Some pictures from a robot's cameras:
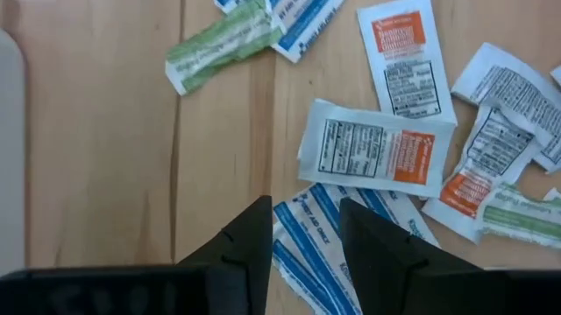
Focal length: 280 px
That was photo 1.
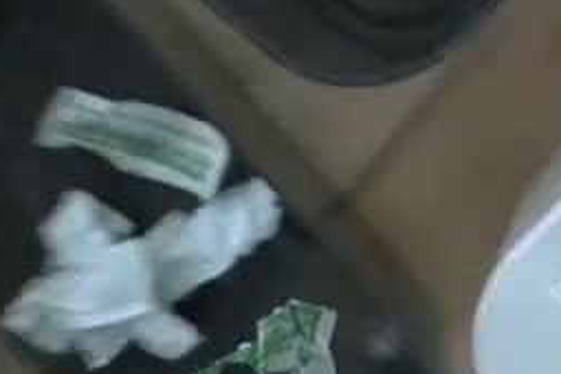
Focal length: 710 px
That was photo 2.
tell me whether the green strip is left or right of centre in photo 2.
Left

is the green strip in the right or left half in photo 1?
Right

